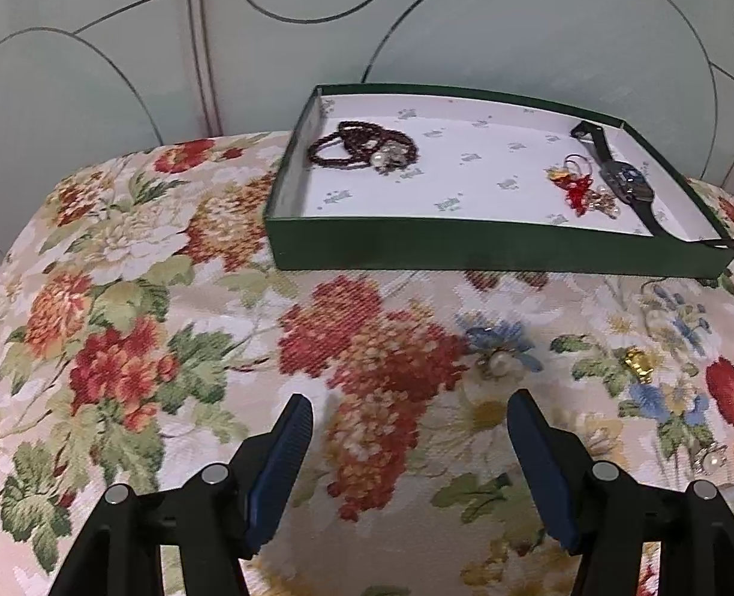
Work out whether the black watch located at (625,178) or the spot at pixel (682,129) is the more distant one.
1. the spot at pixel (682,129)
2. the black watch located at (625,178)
1
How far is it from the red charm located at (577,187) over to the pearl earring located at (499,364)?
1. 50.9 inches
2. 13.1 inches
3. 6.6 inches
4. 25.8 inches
3
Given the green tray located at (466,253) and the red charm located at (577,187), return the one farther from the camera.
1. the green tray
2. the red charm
2
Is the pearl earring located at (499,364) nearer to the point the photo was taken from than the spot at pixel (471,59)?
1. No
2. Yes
2
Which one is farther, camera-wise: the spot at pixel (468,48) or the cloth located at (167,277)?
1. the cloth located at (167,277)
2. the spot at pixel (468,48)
2
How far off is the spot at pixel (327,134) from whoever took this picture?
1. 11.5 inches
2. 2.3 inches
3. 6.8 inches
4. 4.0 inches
1
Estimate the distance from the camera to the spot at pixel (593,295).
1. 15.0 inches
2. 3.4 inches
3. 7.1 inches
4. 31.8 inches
3
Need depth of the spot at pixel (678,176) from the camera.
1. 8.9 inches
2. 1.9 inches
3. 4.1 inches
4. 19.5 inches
1
